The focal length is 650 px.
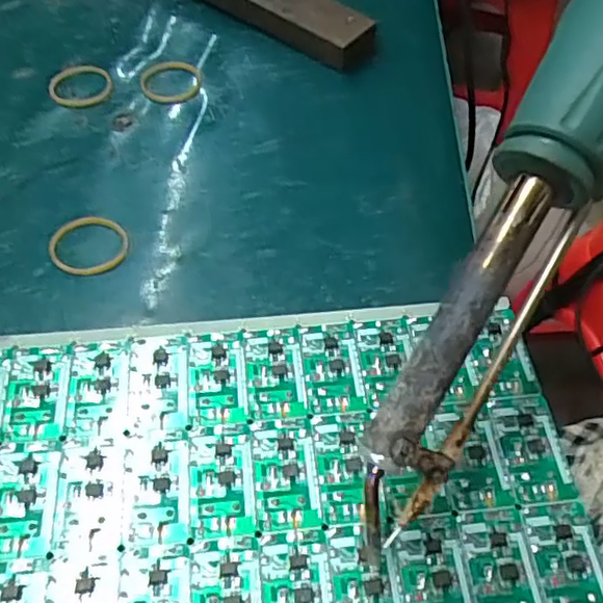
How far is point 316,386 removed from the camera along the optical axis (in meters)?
0.213

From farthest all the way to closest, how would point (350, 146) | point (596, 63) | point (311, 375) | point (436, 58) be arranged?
1. point (436, 58)
2. point (350, 146)
3. point (311, 375)
4. point (596, 63)

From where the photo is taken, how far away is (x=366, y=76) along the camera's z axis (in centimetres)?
33.1

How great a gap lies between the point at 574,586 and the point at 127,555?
124mm

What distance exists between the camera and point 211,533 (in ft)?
0.606

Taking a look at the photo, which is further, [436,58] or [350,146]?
[436,58]

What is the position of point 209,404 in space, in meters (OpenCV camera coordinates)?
(-0.030, 0.033, 0.208)

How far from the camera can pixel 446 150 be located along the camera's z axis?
1.016ft

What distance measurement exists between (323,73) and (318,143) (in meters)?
0.051

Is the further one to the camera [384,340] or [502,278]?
[384,340]

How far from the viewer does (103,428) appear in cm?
20.3

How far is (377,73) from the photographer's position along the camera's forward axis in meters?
0.334

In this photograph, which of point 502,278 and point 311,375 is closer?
point 502,278

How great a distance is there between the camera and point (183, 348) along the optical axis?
0.220 m

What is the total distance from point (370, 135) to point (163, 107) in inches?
4.00

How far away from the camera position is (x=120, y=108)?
0.311m

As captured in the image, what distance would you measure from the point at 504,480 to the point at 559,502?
0.017 meters

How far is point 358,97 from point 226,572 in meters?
0.236

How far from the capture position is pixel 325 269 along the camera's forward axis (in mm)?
257

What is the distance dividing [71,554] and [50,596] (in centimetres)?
1.1

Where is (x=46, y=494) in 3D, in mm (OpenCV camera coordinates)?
(-75, 57, 190)

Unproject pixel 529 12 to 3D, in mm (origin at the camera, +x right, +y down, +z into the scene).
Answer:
(411, -520, 1163)

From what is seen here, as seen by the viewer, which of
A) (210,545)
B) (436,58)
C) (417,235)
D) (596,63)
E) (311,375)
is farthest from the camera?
(436,58)
